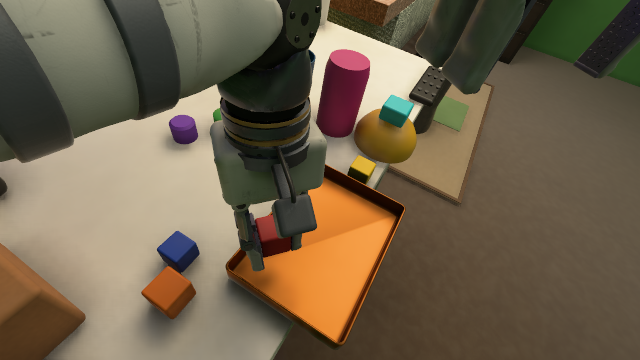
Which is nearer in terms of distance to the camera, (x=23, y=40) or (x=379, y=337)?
(x=23, y=40)

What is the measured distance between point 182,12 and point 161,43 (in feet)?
0.044

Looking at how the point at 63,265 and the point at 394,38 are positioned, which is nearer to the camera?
the point at 63,265

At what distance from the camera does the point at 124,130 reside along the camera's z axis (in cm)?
48.3

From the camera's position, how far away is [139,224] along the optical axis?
38.1cm

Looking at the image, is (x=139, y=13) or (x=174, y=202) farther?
(x=174, y=202)

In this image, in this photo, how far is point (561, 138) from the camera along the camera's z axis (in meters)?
2.032

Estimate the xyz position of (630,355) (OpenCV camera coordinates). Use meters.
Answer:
(1.209, 0.683, 1.114)

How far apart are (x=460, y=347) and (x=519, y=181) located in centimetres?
108.9

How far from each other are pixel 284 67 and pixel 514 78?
121.08 inches

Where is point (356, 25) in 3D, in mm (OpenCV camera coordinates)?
(179, -757, 1403)

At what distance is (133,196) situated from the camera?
406 millimetres

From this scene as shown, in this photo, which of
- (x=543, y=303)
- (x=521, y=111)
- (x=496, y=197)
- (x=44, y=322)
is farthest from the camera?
(x=521, y=111)

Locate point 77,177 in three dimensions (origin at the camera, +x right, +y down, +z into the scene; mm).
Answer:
(-349, -4, 412)

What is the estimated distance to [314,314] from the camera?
33.8 centimetres

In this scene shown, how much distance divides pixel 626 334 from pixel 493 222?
62.4 centimetres

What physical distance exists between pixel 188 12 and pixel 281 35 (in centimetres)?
5.2

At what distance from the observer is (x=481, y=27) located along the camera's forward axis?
0.122 metres

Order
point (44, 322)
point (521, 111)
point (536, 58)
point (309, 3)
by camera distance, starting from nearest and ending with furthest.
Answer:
point (309, 3)
point (44, 322)
point (521, 111)
point (536, 58)

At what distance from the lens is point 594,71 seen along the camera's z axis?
7.66 inches

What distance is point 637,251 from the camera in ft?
4.792

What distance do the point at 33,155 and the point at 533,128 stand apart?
2.583 metres

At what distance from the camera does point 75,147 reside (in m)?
0.446
